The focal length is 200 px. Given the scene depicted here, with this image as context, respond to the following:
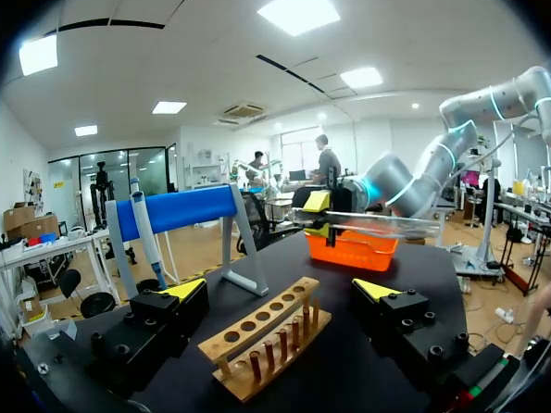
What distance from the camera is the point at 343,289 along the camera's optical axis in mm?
440

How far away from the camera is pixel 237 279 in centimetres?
50.7

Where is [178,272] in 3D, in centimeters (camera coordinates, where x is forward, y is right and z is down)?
(212.6, -120.7, 81.3)

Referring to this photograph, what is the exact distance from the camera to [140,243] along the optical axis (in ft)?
10.526

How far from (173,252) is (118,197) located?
319.7 centimetres

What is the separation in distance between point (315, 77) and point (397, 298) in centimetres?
336.9

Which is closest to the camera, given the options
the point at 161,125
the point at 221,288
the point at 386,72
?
the point at 221,288

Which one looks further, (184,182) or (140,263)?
(184,182)

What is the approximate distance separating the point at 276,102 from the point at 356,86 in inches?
66.80

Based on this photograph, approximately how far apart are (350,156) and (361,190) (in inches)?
197.06

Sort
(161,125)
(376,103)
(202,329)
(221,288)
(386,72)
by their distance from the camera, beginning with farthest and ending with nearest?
(161,125)
(376,103)
(386,72)
(221,288)
(202,329)

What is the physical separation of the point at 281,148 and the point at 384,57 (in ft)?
14.776

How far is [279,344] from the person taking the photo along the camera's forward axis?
10.75 inches

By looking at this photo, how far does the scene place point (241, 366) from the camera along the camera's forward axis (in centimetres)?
22.4

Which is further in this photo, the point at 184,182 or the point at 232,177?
the point at 184,182

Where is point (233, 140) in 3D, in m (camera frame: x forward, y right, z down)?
(5.273, -1.180, -1.878)

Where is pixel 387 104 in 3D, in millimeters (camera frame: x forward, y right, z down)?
(3310, 2392, -2219)

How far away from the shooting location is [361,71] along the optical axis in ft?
7.453

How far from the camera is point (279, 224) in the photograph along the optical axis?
9.301ft

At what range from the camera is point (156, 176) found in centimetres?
497.5

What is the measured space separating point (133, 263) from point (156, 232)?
113.16 inches

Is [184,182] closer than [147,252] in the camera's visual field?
No

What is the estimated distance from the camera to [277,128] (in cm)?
549.9
